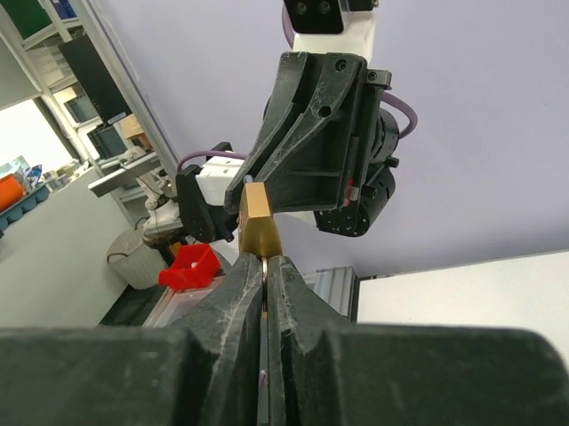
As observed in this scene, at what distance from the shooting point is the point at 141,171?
108.1 centimetres

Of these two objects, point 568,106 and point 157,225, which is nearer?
point 568,106

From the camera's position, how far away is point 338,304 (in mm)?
840

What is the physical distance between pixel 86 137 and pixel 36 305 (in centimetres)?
130.2

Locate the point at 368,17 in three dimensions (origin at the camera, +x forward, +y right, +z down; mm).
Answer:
(259, 57, -133)

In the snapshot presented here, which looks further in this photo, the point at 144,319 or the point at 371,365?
the point at 144,319

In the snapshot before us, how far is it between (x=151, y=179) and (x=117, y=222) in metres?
1.711

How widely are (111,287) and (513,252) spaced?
2711 millimetres

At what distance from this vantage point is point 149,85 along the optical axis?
2.556ft

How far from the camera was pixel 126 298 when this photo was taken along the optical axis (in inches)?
112.71

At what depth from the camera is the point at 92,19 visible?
0.702 meters

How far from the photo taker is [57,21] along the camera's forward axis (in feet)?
7.697

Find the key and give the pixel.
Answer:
[264,266]

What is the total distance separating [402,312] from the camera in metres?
0.763

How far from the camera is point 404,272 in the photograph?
89.9 cm

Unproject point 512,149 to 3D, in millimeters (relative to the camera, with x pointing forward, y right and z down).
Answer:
(703, 414, -115)

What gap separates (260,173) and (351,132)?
7.4cm

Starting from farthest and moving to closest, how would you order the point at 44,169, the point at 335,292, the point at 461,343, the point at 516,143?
the point at 44,169, the point at 335,292, the point at 516,143, the point at 461,343
